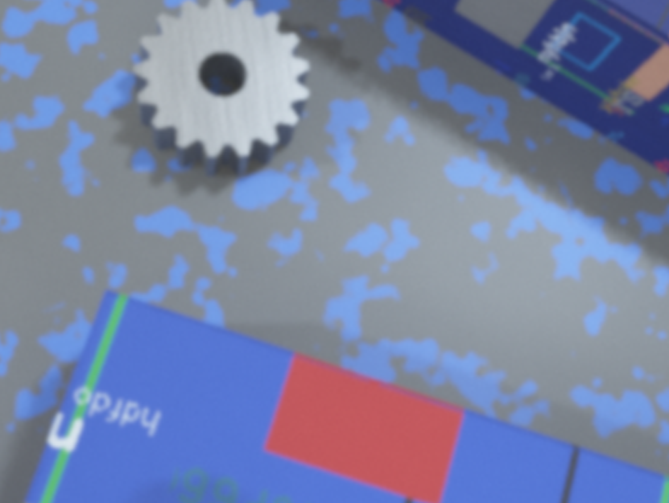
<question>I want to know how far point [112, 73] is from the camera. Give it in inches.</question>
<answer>6.9</answer>
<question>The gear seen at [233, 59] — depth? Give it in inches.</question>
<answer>6.7</answer>
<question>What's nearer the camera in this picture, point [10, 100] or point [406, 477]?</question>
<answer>point [406, 477]</answer>
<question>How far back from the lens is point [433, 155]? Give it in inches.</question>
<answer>7.1</answer>
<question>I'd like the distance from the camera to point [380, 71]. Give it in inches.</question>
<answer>7.2</answer>
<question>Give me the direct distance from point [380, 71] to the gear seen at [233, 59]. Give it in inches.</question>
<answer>1.2</answer>
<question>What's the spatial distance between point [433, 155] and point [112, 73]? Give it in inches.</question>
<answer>2.5</answer>
